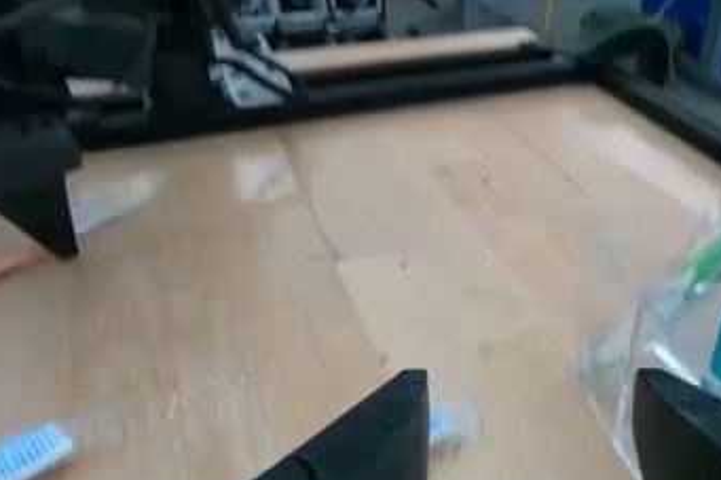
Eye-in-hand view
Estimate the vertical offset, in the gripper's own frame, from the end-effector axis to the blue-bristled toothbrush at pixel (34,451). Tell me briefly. Go 10.4cm down.
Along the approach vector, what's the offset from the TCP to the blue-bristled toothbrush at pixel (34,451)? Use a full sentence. The blue-bristled toothbrush at pixel (34,451) lies ahead of the gripper tips, along the gripper axis, by 13.2cm.
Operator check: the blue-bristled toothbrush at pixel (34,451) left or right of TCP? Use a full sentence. From the hand's current position, the blue-bristled toothbrush at pixel (34,451) is to the left.
